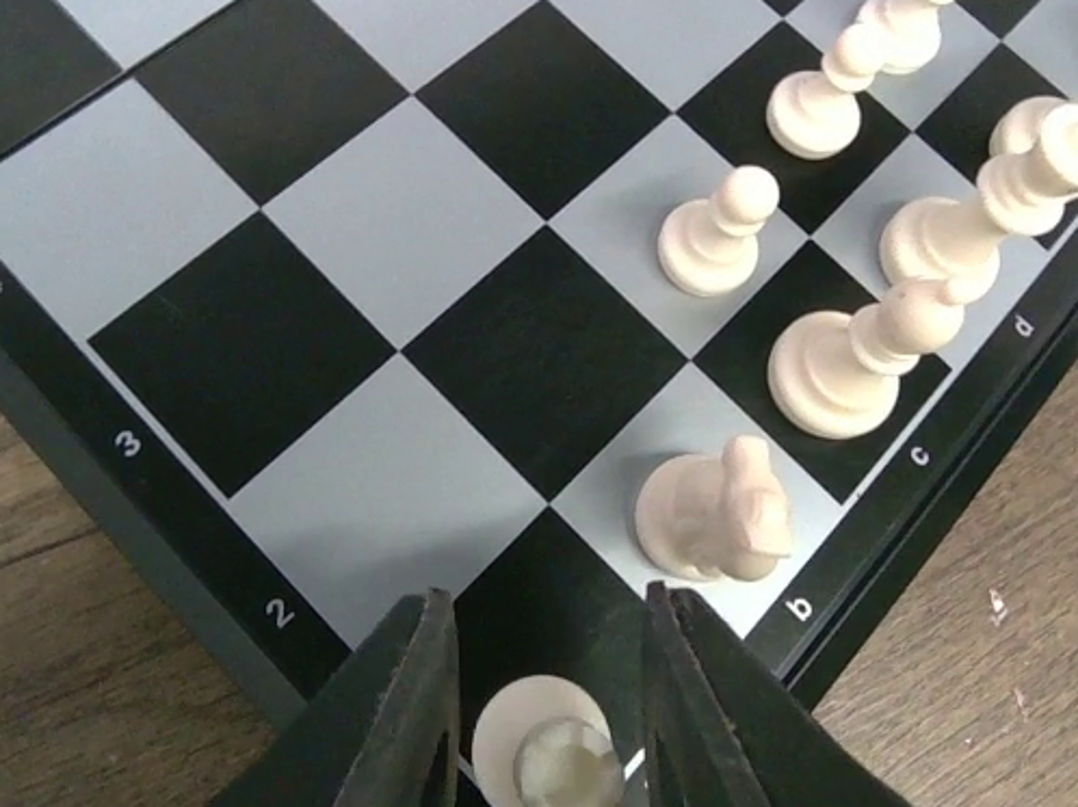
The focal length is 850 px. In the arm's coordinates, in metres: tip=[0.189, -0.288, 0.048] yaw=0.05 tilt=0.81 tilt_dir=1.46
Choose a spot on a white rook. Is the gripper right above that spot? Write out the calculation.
White rook: pixel (548, 764)
Going straight down, the gripper lands at: (525, 645)
Offset right in the picture ≈ -0.001 m
Offset up in the picture ≈ -0.012 m
Picture right, in the arm's axes = (cos(yaw), sin(yaw)) = (cos(0.05), sin(0.05)) = (0.999, 0.050)
Picture up, in the arm's axes = (-sin(yaw), cos(yaw)) = (-0.050, 0.999)
Move = offset right × picture right + offset up × picture up = -0.001 × (0.999, 0.050) + (-0.012) × (-0.050, 0.999) = (0.000, -0.012) m
Target = tip + move = (0.189, -0.288) + (0.000, -0.012) = (0.189, -0.300) m
Distance to move = √(0.000² + (-0.012)²) = 0.012 m
Lined up (within 0.02 m)? 0.012 < 0.02, so yes
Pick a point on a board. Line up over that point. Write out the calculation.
Board: pixel (386, 133)
Going straight down, the gripper lands at: (525, 645)
Offset right in the picture ≈ -0.023 m
Offset up in the picture ≈ 0.078 m
Picture right, in the arm's axes = (cos(yaw), sin(yaw)) = (cos(0.05), sin(0.05)) = (0.999, 0.050)
Picture up, in the arm's axes = (-sin(yaw), cos(yaw)) = (-0.050, 0.999)
Move = offset right × picture right + offset up × picture up = -0.023 × (0.999, 0.050) + 0.078 × (-0.050, 0.999) = (-0.027, 0.077) m
Target = tip + move = (0.189, -0.288) + (-0.027, 0.077) = (0.162, -0.211) m
Distance to move = √((-0.027)² + 0.077²) = 0.082 m
Lined up before moving (within 0.02 m)? 0.082 ≥ 0.02, so no
